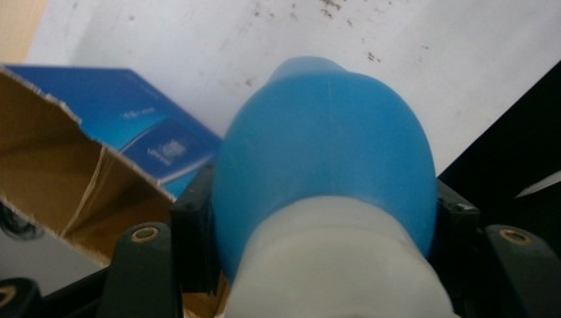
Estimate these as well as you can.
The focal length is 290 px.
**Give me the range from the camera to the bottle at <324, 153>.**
About 7.2 cm from the camera.

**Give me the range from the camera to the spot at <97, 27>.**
About 34.4 cm from the camera.

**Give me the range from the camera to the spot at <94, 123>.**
About 22.1 cm from the camera.

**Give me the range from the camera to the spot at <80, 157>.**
About 32.2 cm from the camera.

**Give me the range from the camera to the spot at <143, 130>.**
About 26.1 cm from the camera.

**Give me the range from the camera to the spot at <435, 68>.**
About 32.3 cm from the camera.

